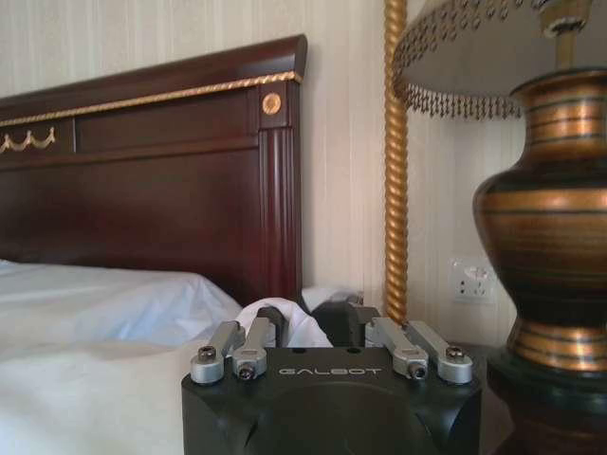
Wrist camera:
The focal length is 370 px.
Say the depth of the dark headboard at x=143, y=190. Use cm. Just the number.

96.8

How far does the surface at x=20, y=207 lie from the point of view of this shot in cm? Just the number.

112.2

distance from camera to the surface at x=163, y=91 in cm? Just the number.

90.6

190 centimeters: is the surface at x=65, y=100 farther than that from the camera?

No

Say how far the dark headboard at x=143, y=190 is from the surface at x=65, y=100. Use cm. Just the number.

36.3

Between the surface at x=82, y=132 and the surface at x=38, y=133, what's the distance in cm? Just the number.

18.1

